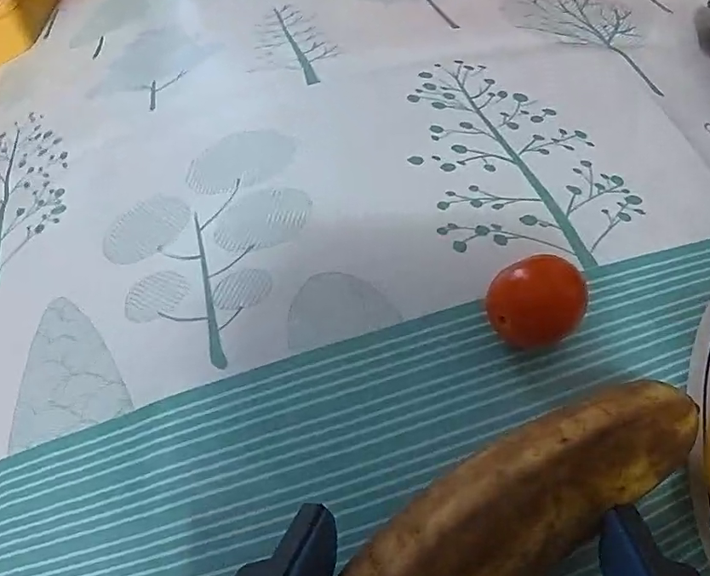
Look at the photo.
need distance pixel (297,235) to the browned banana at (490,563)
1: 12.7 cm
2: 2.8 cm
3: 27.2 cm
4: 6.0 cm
1
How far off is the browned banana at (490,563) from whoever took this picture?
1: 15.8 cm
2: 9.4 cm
2
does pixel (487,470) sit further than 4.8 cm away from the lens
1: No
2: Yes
2
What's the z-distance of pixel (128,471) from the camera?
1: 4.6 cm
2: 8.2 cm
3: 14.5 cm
3
